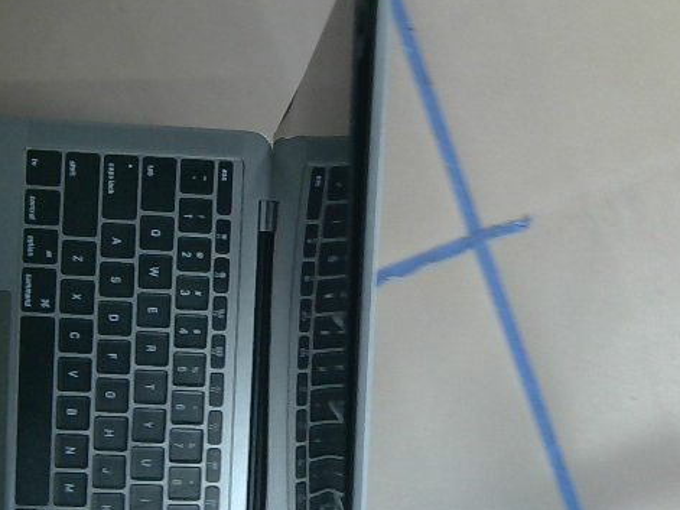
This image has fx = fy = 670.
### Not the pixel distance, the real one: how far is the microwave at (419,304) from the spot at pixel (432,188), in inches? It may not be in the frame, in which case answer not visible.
not visible

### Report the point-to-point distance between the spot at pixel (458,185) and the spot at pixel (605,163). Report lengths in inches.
4.2

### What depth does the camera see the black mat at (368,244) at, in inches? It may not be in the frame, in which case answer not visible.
not visible

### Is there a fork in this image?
no

